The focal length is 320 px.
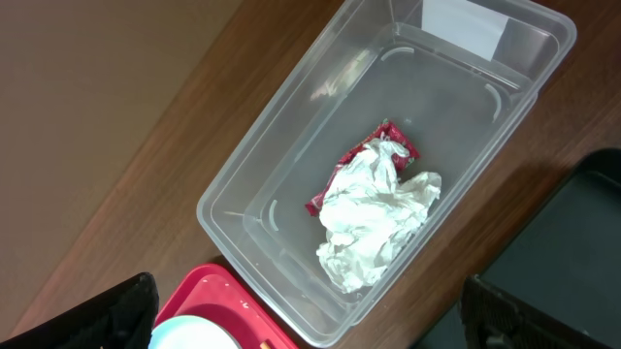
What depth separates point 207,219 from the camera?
31.4 centimetres

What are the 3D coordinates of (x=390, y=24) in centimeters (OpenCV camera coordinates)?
(10.0, -18.0, 37.8)

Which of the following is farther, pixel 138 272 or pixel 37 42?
pixel 138 272

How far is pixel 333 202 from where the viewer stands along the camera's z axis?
1.091 ft

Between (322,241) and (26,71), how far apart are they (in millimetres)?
379

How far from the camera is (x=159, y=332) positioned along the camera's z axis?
396 mm

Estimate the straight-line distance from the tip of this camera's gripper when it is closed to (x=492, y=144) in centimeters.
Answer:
21.3

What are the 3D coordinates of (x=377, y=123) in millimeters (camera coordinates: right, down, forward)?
(84, -59, 374)

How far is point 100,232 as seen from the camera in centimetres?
50.3

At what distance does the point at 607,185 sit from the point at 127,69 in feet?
1.816

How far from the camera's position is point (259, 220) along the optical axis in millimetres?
398

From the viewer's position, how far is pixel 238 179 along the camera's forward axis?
334 millimetres

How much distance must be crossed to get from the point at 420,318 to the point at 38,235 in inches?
21.42

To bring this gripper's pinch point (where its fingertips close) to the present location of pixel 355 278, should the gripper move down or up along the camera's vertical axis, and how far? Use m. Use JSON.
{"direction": "down", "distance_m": 0.066}

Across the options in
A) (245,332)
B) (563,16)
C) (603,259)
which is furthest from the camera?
(245,332)

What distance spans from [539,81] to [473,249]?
0.535ft

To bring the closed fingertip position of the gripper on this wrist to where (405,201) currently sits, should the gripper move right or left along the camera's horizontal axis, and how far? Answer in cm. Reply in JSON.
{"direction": "right", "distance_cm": 9.5}

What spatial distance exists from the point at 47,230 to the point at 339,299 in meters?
0.453

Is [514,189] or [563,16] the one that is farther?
[514,189]

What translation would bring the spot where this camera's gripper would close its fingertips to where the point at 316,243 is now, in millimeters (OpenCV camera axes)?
(11, 47, 273)

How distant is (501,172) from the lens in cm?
31.6

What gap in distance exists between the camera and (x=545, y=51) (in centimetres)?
27.0

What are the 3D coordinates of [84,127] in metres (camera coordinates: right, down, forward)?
(-0.303, -0.063, 0.425)

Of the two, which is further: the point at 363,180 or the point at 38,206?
the point at 38,206

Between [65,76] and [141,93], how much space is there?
0.096 meters

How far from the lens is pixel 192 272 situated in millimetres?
404

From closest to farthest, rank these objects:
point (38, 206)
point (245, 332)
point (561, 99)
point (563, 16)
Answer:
point (563, 16) → point (561, 99) → point (245, 332) → point (38, 206)
